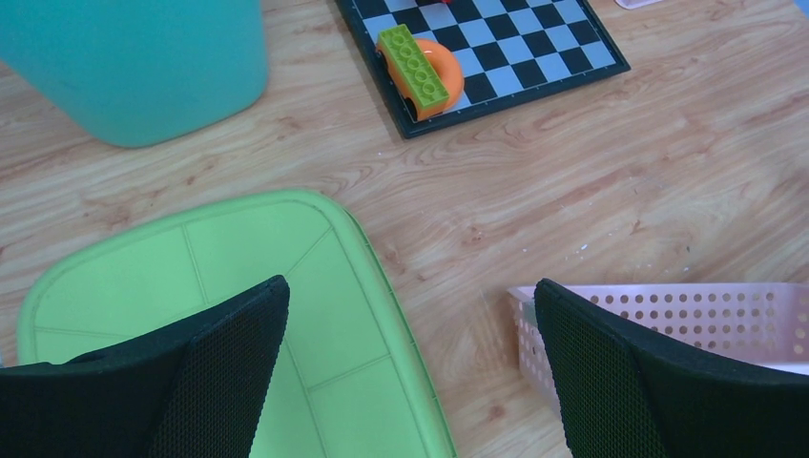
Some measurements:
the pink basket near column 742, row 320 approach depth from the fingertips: 10.1 centimeters
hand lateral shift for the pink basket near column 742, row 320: right by 30.0 centimeters
